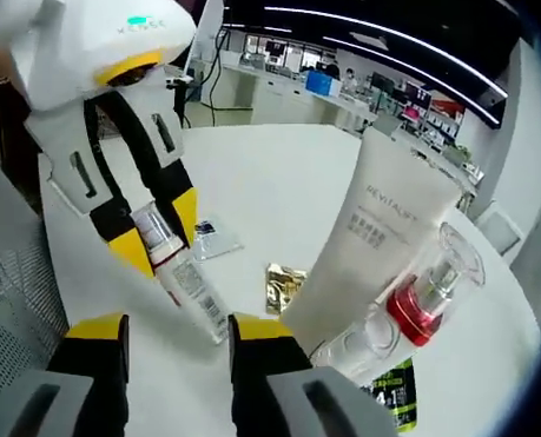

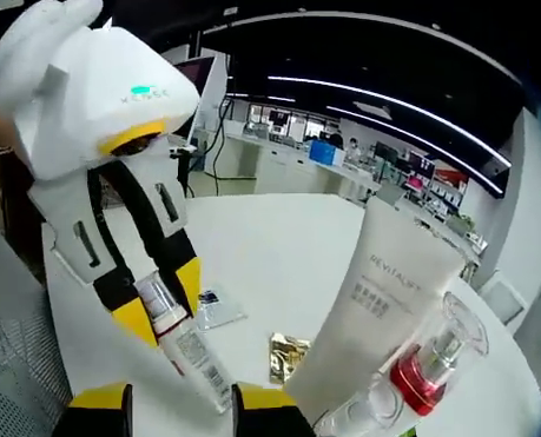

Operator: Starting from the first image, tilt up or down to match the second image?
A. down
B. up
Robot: B
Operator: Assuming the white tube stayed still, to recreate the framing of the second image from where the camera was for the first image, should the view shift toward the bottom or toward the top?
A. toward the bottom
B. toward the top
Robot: B
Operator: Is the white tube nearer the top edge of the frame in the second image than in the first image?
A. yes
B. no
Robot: B
